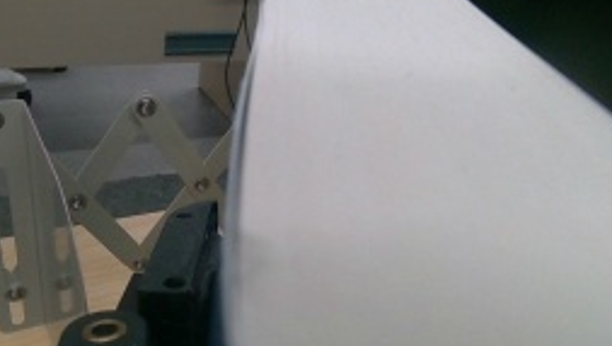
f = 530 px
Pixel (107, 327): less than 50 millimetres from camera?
No.

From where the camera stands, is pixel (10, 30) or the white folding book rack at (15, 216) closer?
The white folding book rack at (15, 216).

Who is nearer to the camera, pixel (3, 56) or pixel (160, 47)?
Pixel (3, 56).

